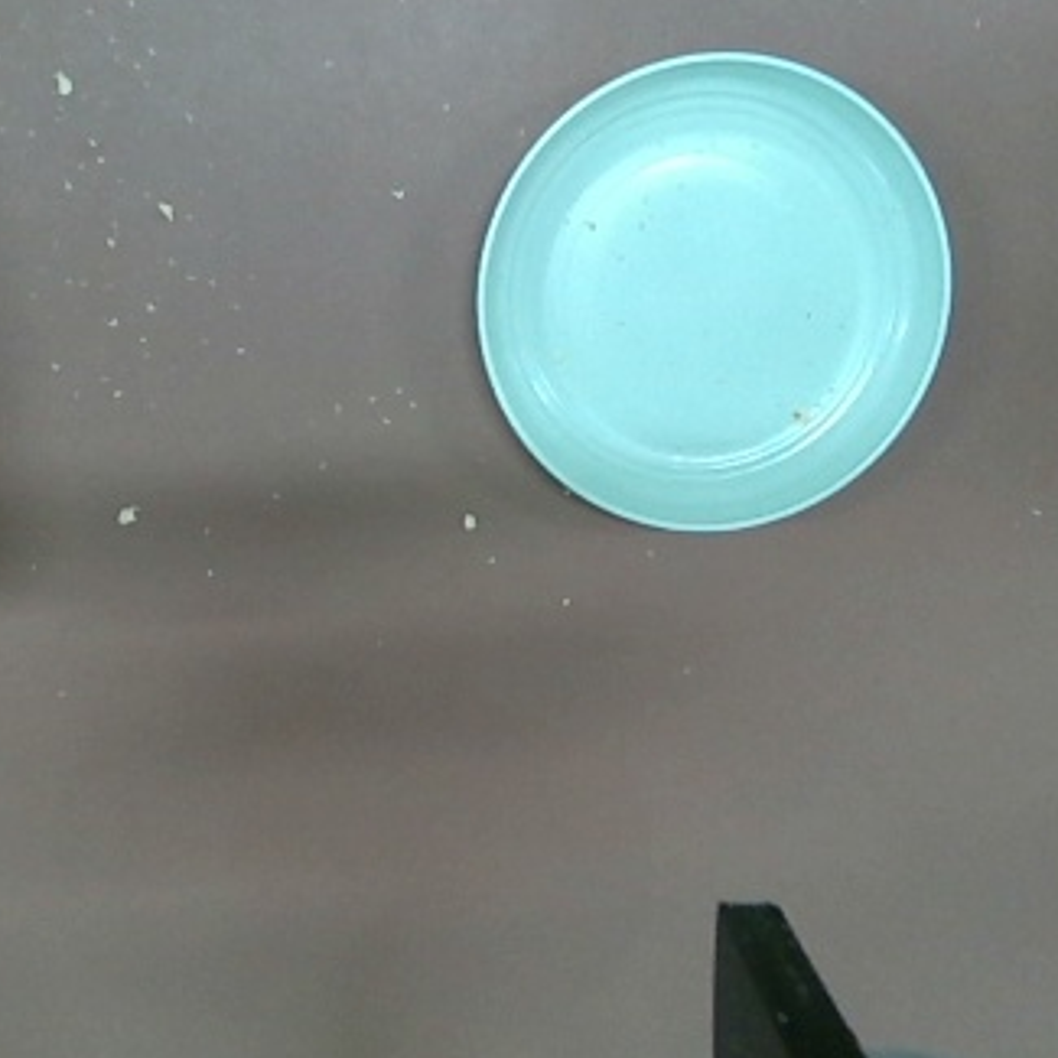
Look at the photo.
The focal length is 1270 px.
Operator: Looking at this photo, what's the depth of the blue plate at (717, 262)? Answer in millimeters. Leave out the unit.
Robot: 536
Operator: How wide is the blue plate at (717, 262), so I know how far to open the claw? Answer in millimeters. Leave out the unit.
Robot: 196
